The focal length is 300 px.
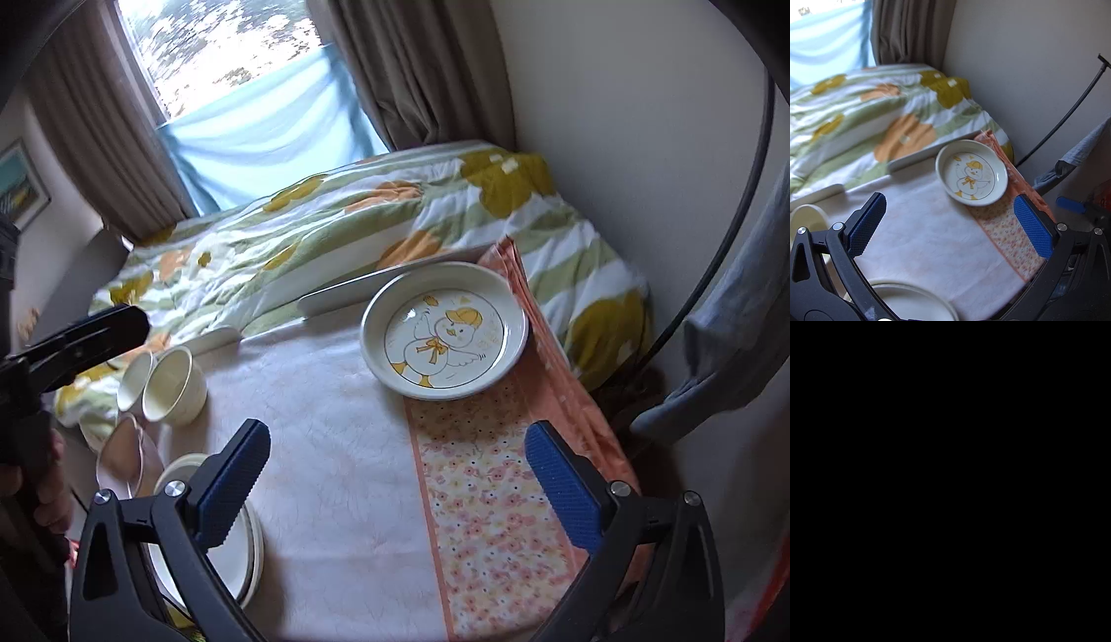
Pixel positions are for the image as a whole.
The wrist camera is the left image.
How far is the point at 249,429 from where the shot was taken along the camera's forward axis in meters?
0.10

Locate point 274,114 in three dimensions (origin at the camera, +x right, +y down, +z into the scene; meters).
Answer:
(-0.559, -1.029, 1.034)

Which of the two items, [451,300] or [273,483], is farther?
[451,300]

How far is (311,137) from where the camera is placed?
3.835 feet

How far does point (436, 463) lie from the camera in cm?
25.8

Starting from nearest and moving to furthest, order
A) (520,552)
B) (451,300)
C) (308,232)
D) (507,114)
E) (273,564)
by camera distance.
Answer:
1. (520,552)
2. (273,564)
3. (451,300)
4. (308,232)
5. (507,114)

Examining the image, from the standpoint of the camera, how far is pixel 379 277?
0.37m

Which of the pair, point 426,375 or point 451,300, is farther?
point 451,300

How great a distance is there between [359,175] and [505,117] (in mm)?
682

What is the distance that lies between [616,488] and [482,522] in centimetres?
19.5

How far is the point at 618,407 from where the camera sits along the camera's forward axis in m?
0.59

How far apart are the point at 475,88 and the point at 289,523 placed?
4.549 feet

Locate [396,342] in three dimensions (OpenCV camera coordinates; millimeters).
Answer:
(0, 6, 343)

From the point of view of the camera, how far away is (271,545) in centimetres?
23.4

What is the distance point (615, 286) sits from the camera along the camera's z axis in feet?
1.59

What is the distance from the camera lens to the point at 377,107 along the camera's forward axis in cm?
102.9

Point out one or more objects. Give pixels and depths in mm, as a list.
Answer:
- yellow-hatted duck (444, 330): 337 mm
- flowered quilt (345, 222): 681 mm
- white cloth-covered tabletop (336, 434): 295 mm
- orange floral cloth strip (493, 504): 223 mm

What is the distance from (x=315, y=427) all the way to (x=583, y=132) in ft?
3.15
